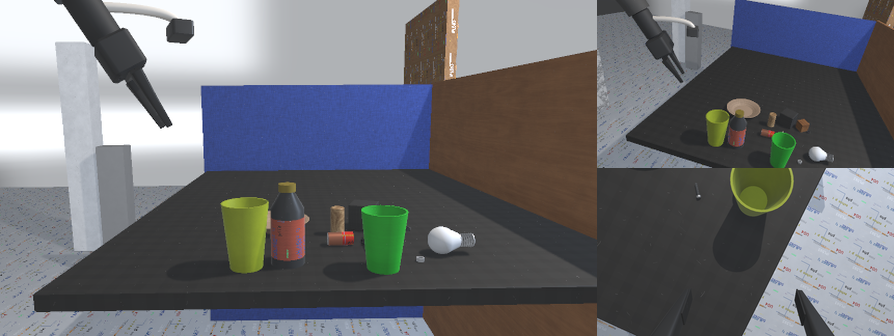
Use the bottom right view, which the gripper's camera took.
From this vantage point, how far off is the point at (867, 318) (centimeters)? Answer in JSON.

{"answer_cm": 115}

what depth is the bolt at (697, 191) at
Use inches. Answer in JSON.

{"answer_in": 14}

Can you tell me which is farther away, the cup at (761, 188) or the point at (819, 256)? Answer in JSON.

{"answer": "point at (819, 256)"}

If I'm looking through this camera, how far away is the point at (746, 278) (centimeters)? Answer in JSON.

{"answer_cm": 38}

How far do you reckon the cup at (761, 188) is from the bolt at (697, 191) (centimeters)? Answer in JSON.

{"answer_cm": 11}

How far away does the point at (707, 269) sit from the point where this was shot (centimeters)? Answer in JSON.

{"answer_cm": 37}

